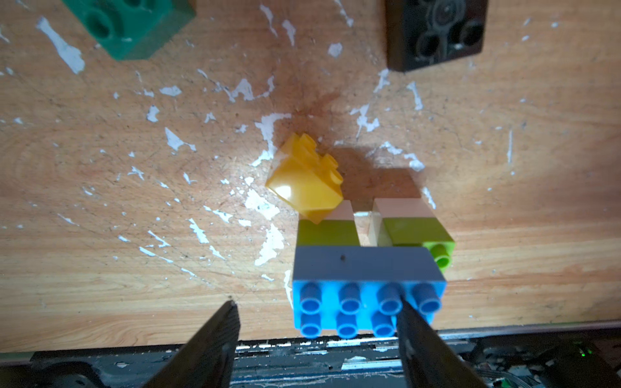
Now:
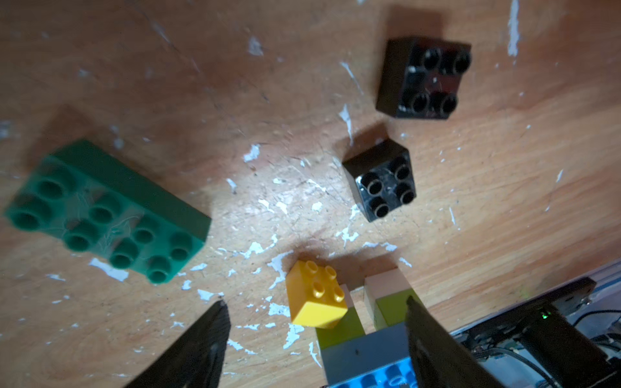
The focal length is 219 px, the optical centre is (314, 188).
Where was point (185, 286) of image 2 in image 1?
[151, 116]
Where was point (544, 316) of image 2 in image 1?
[582, 354]
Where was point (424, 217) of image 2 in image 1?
[473, 132]
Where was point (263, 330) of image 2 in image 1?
[235, 227]
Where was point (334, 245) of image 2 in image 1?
[344, 128]
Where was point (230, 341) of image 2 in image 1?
[194, 226]
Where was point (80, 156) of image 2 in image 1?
out of view
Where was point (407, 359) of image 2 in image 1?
[409, 284]
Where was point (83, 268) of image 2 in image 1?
[30, 30]
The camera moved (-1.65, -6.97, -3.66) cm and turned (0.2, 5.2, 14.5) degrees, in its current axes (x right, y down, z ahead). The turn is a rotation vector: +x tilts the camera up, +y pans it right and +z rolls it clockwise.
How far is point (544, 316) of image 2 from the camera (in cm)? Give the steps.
In image 1: (582, 354)
Lens distortion: small, but non-square pixels can throw off triangulation
Depth: about 28.7 cm
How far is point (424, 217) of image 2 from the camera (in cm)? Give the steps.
In image 1: (473, 132)
Lens distortion: small
Corrected for the turn = (473, 132) rotated by (-0.2, -5.2, -14.5) degrees = (427, 102)
Shift in y = 102 - 217 = -115 px
Pixels from centre = 102 - 188 = -86 px
Depth = (focal length * move down - pixels from centre * move ahead) / shift = (219 * (-6.97) - (-86) * (-3.66)) / (-115) = (-1526.43 - 314.76) / (-115) = -1841.19 / (-115) = 16.0 cm
